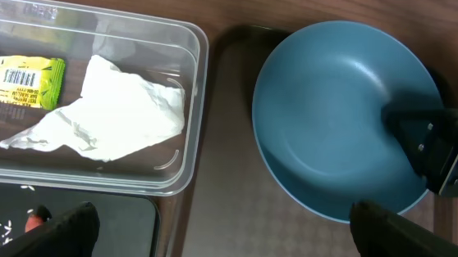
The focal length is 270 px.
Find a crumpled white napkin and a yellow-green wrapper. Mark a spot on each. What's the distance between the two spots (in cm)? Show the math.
Crumpled white napkin: pixel (116, 113), depth ~ 26.5 cm
Yellow-green wrapper: pixel (23, 83), depth ~ 25.5 cm
Difference in the image plane ~ 9.2 cm
Depth difference = 26.5 - 25.5 = 1.0 cm
Distance = sqrt(difference in the image plane**2 + depth difference**2) = sqrt(9.2**2 + 1.0**2) = 9.3 cm
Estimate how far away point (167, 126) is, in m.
0.270
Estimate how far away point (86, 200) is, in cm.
26.3
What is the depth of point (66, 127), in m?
0.255
